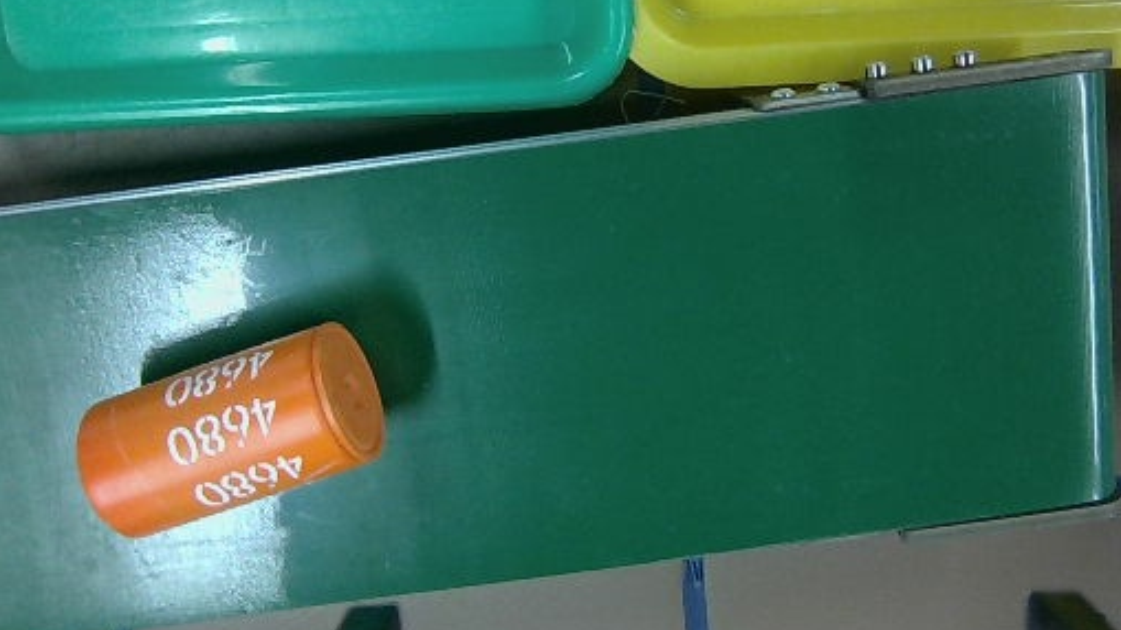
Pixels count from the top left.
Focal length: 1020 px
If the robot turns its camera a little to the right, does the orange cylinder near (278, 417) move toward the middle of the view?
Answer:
No.
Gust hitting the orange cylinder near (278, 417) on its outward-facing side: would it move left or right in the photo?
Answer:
Right.
